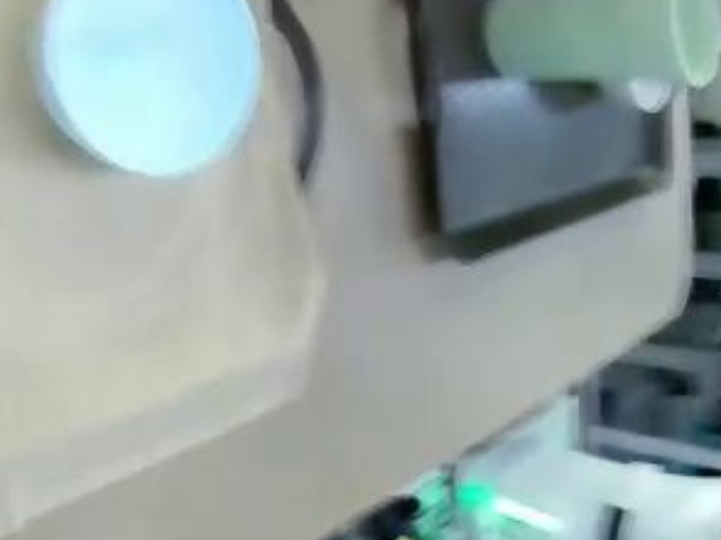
Input: Order point [256, 173] and point [373, 335] by distance to the camera: which is closest?
Output: Point [256, 173]
Input: Is the separation between point [474, 77] and the camera under 100 cm?
Output: Yes
Input: Estimate the camera's range to point [106, 470].
Output: Approx. 45.4 cm
